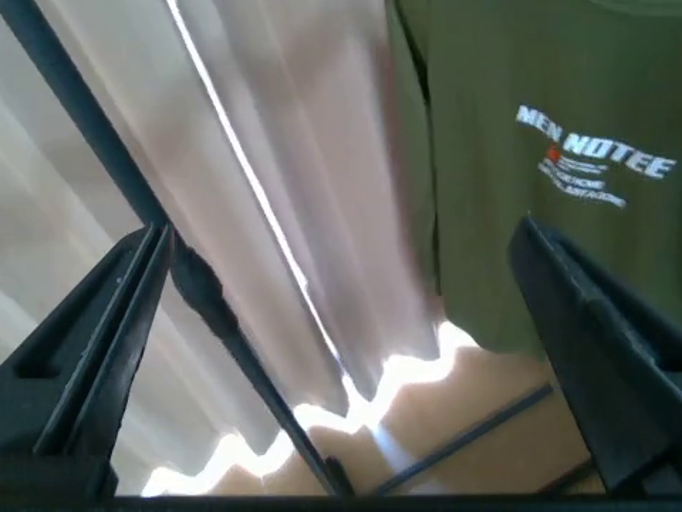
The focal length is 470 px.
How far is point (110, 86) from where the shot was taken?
45.9 cm

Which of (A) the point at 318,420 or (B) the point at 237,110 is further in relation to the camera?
(A) the point at 318,420

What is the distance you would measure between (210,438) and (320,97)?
0.67 metres

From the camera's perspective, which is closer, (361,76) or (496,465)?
(361,76)

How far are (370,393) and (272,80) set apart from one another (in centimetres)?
70.9

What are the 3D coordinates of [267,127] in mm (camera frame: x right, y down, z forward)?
(-90, -158, 561)

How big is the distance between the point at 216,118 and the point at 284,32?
0.12 metres

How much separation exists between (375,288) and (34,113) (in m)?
0.57

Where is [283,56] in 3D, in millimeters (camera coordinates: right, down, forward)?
(-66, -227, 522)

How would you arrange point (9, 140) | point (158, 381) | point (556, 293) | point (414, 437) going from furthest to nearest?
point (414, 437), point (158, 381), point (9, 140), point (556, 293)

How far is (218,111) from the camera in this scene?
523mm

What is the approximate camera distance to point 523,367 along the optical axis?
104.2 cm

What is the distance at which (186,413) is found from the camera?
31.57 inches

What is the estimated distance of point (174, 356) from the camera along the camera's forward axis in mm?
708

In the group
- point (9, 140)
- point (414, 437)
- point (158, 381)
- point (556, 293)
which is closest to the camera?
point (556, 293)

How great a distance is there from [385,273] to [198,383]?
14.55 inches

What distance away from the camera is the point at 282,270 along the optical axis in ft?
2.30

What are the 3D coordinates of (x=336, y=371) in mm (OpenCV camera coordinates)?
(-11, 227, 912)

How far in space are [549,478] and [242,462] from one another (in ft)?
2.00

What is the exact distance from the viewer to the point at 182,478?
93.4 cm

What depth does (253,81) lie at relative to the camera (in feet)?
1.71

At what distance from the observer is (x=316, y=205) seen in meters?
0.66

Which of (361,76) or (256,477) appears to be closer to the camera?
(361,76)
